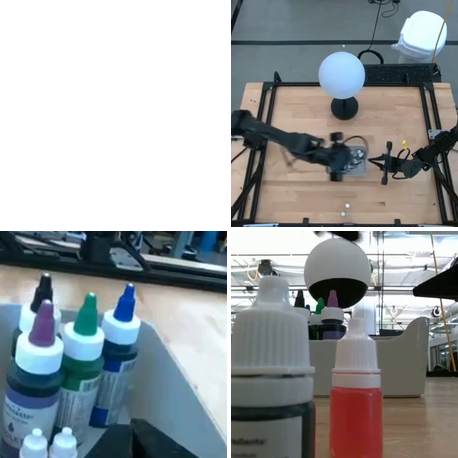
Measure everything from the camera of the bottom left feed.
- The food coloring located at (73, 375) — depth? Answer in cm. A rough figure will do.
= 23
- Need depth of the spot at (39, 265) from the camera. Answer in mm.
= 581
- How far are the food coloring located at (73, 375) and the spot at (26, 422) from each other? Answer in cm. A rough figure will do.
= 4
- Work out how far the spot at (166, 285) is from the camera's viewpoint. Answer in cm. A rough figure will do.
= 65
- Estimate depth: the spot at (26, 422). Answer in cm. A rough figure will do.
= 21
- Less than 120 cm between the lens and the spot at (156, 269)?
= Yep.
